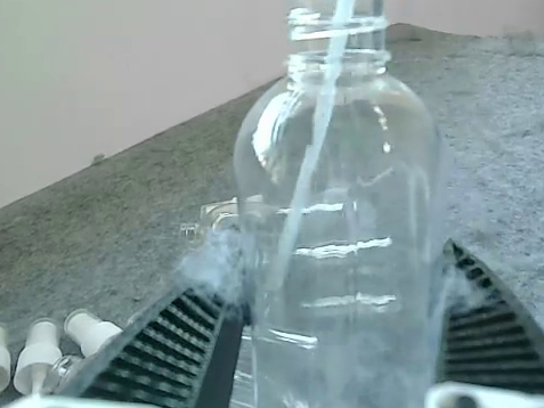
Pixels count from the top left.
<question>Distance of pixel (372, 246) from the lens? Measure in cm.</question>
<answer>The camera is 11.1 centimeters from pixel (372, 246).</answer>
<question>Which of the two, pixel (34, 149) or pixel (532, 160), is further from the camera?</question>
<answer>Pixel (34, 149), I'd say.</answer>
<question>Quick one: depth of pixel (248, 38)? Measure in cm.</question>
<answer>It's about 58.0 centimeters away.</answer>
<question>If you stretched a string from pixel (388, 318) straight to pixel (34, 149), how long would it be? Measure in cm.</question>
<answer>Around 43.1 centimeters.</answer>
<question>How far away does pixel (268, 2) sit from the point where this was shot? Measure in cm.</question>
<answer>That's 58.4 centimeters.</answer>
